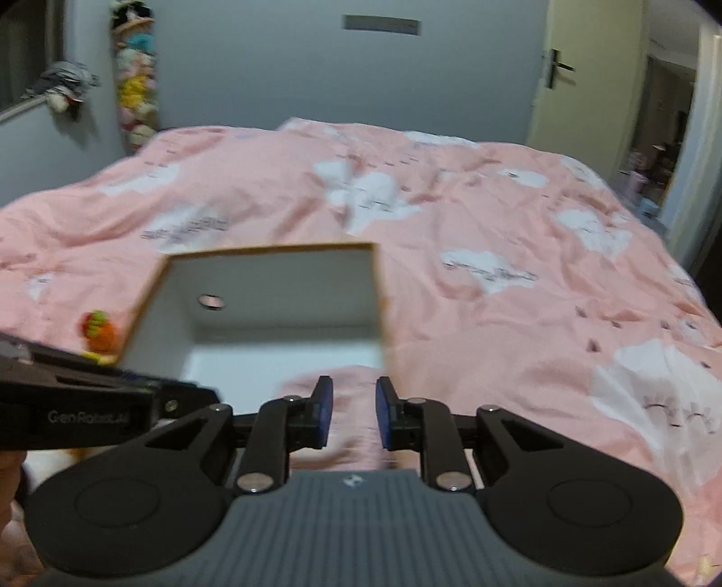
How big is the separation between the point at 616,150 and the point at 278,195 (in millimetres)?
2425

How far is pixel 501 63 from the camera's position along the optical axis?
1470mm

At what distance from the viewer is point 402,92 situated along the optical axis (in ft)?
5.504

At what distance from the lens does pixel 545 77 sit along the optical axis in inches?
55.62

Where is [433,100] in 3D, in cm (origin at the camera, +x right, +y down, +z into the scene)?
(46.4, -119.3, 169.1)

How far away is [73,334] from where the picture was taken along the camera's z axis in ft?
1.152

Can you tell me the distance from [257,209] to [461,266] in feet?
1.071

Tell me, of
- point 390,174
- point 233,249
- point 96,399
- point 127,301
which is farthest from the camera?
point 390,174

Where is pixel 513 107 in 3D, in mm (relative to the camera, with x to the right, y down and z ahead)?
(967, -1196, 1640)

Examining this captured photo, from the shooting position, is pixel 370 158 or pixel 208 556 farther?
pixel 370 158

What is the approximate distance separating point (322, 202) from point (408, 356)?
33.2cm

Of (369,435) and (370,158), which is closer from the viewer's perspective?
(369,435)

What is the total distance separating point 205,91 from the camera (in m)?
1.639

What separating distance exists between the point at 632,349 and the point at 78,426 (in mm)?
380

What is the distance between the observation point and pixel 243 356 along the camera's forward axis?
1.182 feet

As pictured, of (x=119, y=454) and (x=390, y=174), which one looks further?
(x=390, y=174)

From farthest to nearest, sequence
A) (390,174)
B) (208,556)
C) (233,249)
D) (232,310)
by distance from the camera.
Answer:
(390,174) > (232,310) > (233,249) > (208,556)

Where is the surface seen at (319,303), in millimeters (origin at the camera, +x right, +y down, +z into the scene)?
(-38, -1, 366)

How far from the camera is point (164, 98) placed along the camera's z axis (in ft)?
5.341

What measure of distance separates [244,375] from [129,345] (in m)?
0.132

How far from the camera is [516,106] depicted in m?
1.636

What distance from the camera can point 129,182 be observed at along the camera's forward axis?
573mm

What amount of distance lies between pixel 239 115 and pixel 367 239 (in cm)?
178.9
